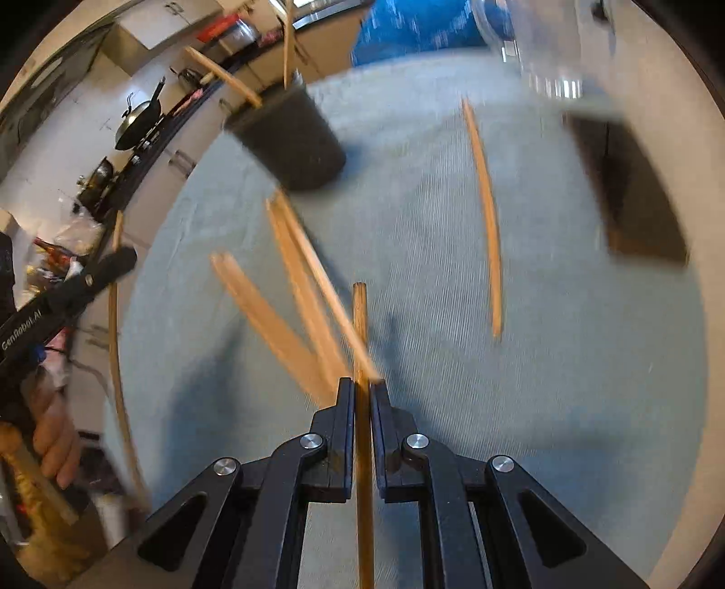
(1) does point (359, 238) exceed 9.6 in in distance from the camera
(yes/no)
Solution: no
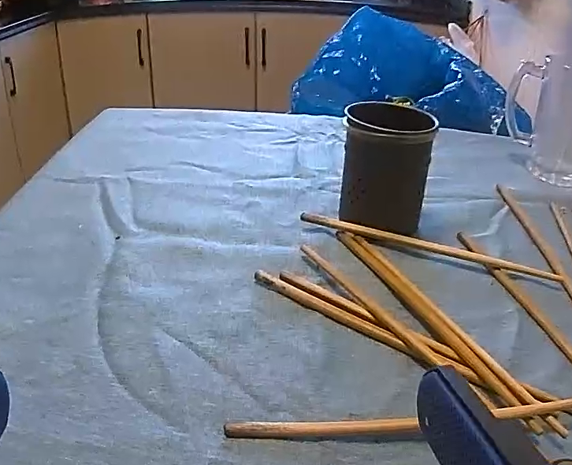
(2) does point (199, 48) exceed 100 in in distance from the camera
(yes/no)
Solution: no
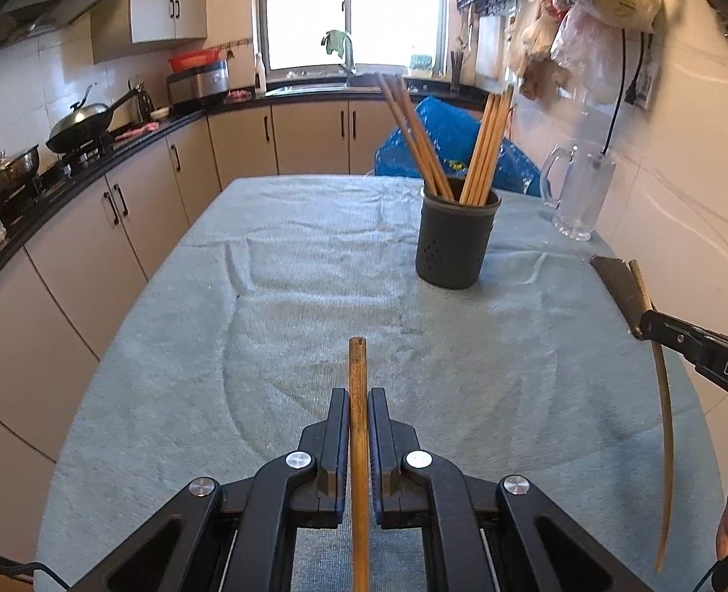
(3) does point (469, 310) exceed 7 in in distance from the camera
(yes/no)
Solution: yes
